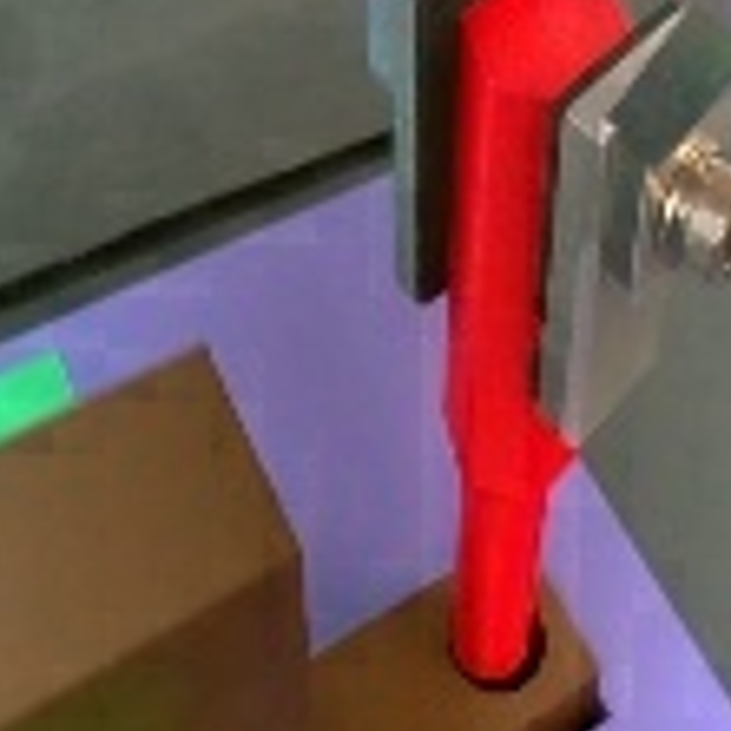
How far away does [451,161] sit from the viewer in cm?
14.3

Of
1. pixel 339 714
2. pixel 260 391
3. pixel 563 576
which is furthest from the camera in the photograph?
pixel 260 391

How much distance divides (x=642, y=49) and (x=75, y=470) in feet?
0.259

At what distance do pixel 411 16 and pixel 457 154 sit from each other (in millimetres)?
17

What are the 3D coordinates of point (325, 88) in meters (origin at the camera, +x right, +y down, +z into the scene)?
(-0.013, -0.071, 0.368)

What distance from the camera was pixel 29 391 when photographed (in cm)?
17.2

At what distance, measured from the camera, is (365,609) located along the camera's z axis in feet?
0.701

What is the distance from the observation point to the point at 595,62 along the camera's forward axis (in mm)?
128

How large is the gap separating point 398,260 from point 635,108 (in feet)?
0.142

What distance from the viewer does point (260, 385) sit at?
24.7cm

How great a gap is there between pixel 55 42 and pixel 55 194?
0.035m

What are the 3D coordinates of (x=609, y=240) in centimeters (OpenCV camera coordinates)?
(2.9, -1.1, 12.1)

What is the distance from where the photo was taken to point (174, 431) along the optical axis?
0.438ft

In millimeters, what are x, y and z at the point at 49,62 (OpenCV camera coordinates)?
(-98, -70, 340)

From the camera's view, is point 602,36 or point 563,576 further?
point 563,576

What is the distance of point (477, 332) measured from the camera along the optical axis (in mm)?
147

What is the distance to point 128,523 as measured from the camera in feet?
0.413

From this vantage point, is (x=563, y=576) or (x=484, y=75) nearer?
(x=484, y=75)

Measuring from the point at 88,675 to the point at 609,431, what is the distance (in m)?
0.221

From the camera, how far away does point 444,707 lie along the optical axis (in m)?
0.190

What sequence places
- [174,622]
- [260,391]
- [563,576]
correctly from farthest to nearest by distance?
[260,391], [563,576], [174,622]

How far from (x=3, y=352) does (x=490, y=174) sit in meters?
0.159

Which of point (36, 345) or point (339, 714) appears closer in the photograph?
point (339, 714)
